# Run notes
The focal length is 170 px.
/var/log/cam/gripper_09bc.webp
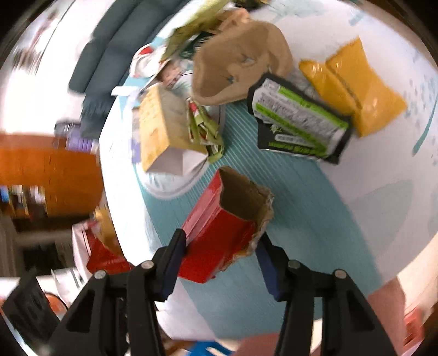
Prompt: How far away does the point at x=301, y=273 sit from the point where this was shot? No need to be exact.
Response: The point at x=301, y=273 sits about 66mm away.

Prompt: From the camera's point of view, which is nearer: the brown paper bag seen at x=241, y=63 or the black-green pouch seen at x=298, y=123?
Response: The black-green pouch.

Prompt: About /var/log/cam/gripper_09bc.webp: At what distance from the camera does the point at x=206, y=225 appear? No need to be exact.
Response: 97mm, roughly.

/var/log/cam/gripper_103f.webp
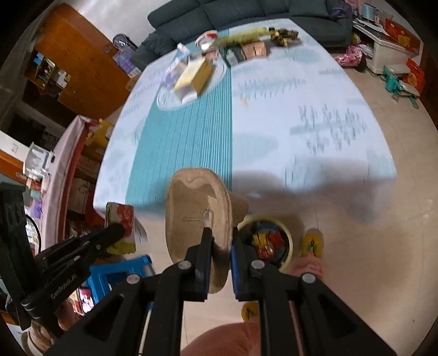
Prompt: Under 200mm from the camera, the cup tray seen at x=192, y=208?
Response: yes

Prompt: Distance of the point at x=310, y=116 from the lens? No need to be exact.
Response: Roughly 206mm from the viewpoint.

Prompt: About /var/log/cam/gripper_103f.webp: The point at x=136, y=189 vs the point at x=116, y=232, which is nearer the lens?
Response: The closer one is the point at x=116, y=232.

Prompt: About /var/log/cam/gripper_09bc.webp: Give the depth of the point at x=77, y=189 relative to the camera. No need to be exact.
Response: The point at x=77, y=189 sits about 1785mm away.

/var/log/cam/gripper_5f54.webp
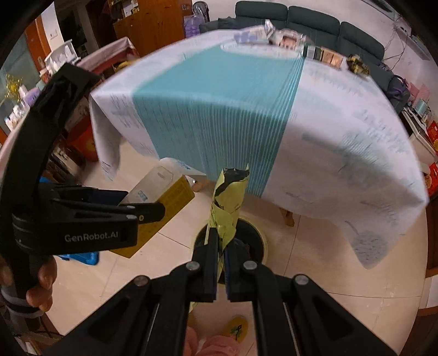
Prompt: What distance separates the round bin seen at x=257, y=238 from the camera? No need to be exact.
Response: Looks like 531mm.

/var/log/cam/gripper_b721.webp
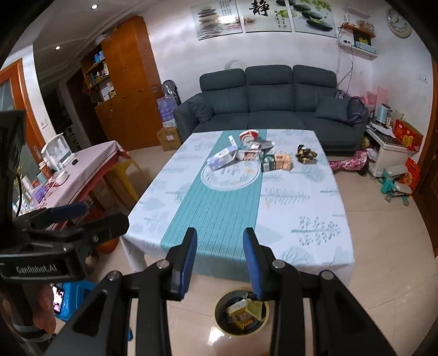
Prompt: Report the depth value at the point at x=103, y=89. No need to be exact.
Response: Depth: 2093mm.

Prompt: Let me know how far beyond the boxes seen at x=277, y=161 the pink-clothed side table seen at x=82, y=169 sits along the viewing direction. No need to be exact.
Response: The pink-clothed side table seen at x=82, y=169 is 274mm farther back.

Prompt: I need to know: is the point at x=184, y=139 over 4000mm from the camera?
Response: no

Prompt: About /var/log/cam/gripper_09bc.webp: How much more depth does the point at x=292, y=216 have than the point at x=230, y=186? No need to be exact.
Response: About 21mm.

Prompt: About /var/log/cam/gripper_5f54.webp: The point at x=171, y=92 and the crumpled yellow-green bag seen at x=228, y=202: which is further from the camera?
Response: Farther: the point at x=171, y=92

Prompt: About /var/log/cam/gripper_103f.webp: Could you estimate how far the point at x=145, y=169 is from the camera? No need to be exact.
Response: I'd say 308mm.

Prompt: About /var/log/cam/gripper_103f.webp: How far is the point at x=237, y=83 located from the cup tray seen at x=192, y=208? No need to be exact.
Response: They're about 269mm apart.

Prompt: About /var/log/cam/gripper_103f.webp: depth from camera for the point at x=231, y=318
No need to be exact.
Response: It's about 718mm away.

